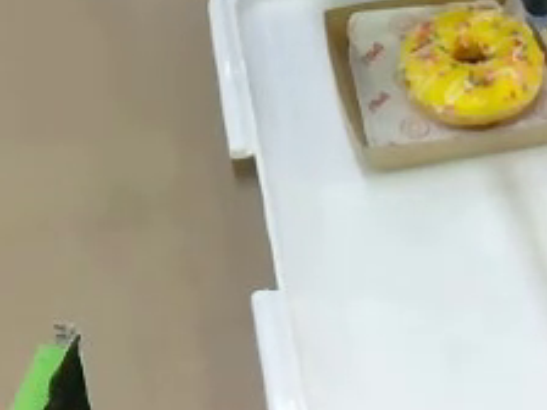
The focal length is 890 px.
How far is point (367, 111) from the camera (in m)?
0.572
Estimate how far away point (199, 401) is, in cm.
45.3
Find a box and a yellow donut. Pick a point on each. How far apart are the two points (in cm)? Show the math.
Box: pixel (509, 137), depth ≈ 53.1 cm
Yellow donut: pixel (470, 62), depth ≈ 56.3 cm
Offset in the image plane ≈ 5.1 cm
Depth offset = 56.3 - 53.1 = 3.2 cm
Straight-line distance = √(offset in the image plane² + depth offset²) = √(5.1² + 3.2²) = 6.0 cm
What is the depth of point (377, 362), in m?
0.456
